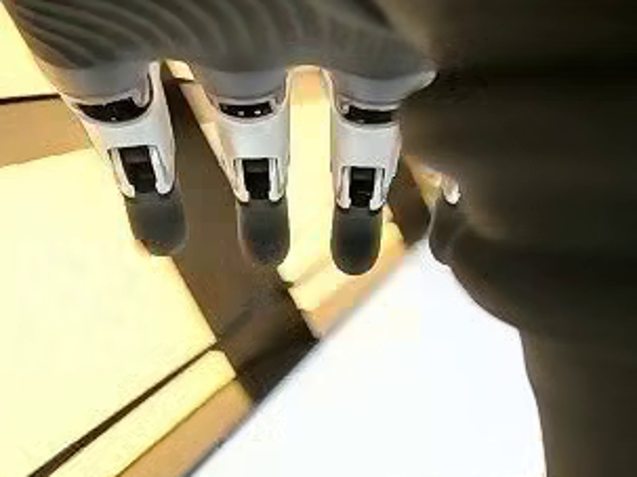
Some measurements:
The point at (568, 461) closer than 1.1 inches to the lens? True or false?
False.
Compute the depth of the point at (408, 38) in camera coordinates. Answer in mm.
I'd estimate 68 millimeters.
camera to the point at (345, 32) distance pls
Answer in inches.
It's about 3.7 inches away.
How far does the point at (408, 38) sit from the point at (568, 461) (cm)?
Around 4.4 centimeters.
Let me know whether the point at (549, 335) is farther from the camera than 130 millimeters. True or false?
False.
